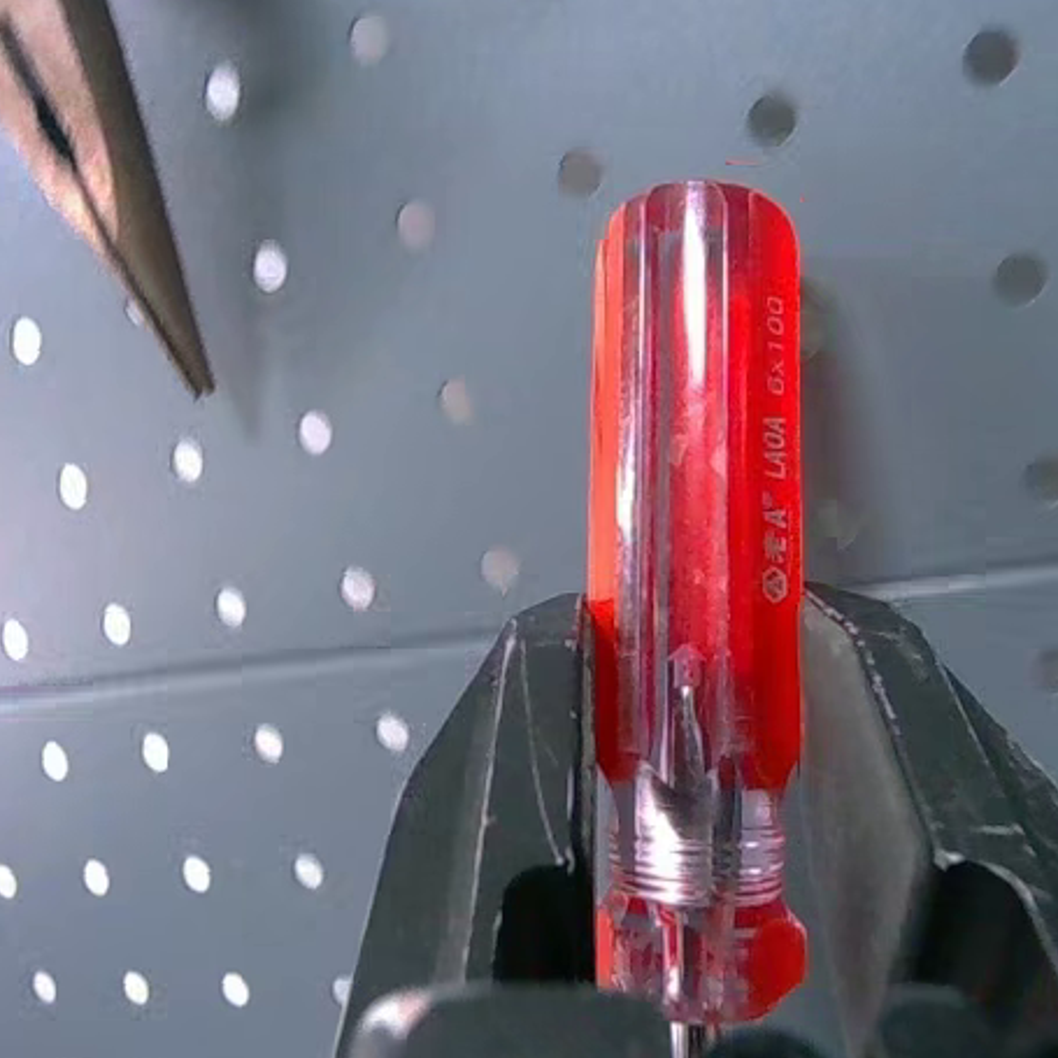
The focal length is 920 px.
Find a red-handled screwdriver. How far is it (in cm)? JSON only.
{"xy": [696, 563], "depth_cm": 9.4}
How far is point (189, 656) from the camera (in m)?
0.153
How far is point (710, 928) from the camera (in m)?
0.095
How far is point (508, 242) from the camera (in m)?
0.125
